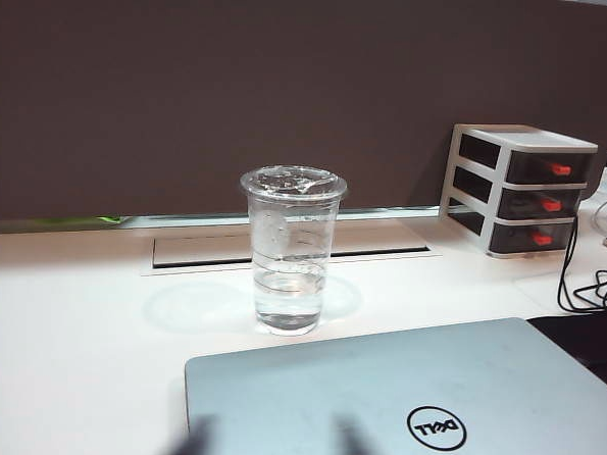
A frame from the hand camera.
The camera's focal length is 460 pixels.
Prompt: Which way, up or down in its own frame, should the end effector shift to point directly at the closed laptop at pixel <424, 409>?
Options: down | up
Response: down

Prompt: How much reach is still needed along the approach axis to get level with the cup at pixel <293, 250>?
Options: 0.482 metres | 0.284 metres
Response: 0.284 metres

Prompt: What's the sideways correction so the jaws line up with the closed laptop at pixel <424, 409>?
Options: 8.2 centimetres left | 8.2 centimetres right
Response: 8.2 centimetres right

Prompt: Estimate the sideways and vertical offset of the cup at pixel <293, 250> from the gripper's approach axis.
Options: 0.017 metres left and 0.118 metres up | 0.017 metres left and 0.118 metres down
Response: 0.017 metres left and 0.118 metres down

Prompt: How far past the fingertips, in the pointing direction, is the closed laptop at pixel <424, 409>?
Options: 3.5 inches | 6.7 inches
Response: 6.7 inches

